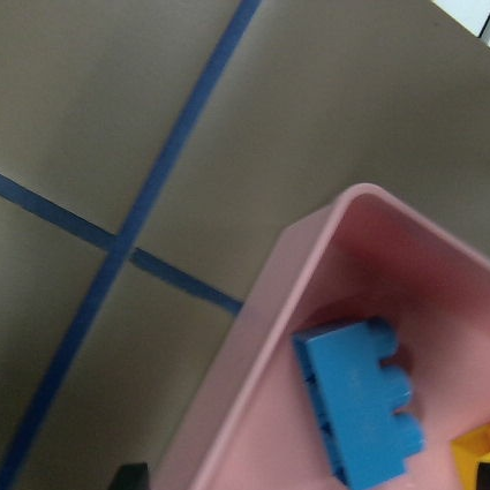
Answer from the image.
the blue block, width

60 mm

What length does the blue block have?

97 mm

